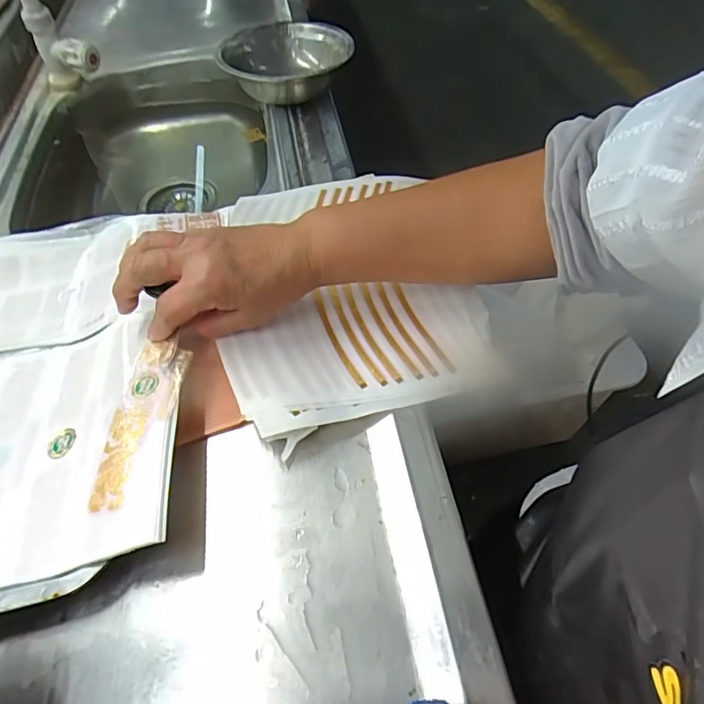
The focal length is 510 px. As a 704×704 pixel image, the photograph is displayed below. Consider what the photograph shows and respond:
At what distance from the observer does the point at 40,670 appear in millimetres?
284

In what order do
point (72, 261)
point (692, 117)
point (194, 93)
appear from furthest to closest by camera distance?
point (194, 93), point (72, 261), point (692, 117)

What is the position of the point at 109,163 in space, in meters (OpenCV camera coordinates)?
(-0.388, -0.302, 0.824)

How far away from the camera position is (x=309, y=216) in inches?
14.41

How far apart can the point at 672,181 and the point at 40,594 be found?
15.12 inches

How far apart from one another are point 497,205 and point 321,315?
0.502ft

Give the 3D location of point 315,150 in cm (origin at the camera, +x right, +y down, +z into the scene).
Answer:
(-4.2, -22.7, 58.0)

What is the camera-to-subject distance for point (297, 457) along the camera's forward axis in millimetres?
348

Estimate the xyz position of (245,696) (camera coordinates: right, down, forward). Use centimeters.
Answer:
(-5.6, 18.0, 26.9)

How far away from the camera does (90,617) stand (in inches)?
11.67

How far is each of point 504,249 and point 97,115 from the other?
2.390 ft

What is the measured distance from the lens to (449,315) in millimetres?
390

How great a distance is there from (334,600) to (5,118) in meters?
0.863

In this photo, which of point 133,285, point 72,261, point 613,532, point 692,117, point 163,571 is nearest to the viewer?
point 613,532

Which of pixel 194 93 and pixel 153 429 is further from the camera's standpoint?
pixel 194 93

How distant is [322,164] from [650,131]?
0.357 metres

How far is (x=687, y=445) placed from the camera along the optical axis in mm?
189

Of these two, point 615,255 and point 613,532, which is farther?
point 615,255

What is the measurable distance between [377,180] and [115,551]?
393 mm

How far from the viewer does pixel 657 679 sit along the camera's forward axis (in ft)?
0.644

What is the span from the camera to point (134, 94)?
32.37 inches

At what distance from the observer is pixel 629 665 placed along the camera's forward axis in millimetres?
217

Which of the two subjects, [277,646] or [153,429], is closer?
[277,646]
